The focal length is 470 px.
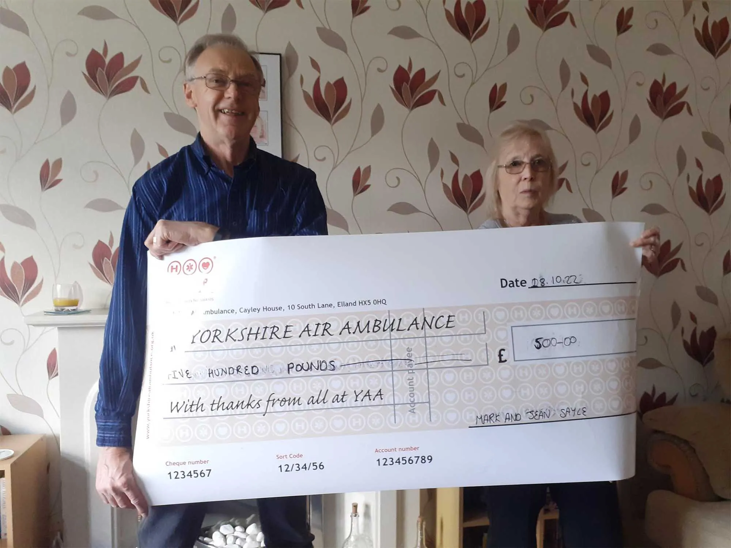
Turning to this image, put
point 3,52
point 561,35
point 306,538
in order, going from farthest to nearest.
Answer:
point 561,35 > point 3,52 > point 306,538

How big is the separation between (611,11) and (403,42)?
2.74 feet

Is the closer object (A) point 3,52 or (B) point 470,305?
(B) point 470,305

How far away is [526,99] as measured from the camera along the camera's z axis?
68.6 inches

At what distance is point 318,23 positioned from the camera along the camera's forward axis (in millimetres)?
1608

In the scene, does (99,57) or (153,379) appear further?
(99,57)

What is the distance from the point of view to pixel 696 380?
1.93m

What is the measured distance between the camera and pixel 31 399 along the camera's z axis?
155cm

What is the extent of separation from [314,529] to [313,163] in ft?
4.01

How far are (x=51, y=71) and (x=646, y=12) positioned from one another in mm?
2160

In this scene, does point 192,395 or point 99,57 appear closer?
point 192,395

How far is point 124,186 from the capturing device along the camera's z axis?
5.10 ft

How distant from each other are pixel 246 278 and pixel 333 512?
1009 mm

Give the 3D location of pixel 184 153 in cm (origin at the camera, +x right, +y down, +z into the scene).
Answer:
(-39, -26, 101)

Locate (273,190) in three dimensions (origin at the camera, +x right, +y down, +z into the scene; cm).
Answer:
(-20, -19, 103)

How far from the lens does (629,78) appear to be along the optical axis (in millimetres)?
1815

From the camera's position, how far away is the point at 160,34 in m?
1.54

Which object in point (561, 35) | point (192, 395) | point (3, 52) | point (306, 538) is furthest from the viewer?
point (561, 35)

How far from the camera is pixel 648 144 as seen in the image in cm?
184

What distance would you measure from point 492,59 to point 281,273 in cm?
130

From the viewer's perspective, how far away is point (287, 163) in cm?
107

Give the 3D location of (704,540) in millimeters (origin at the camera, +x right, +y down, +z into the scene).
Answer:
(1005, 792, 1386)

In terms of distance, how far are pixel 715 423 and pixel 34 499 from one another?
7.37 ft
